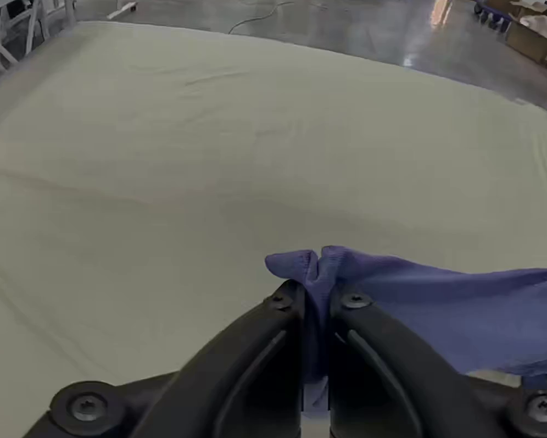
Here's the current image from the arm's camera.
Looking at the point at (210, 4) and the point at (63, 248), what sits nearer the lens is the point at (63, 248).
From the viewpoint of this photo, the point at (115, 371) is 0.35 metres away.
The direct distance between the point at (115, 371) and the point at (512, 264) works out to 0.68 metres.
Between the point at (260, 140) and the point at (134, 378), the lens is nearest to the point at (134, 378).
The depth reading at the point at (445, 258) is 0.50 metres.
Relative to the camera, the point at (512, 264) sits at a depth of 0.49 metres.
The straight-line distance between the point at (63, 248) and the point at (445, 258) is 0.63 metres.
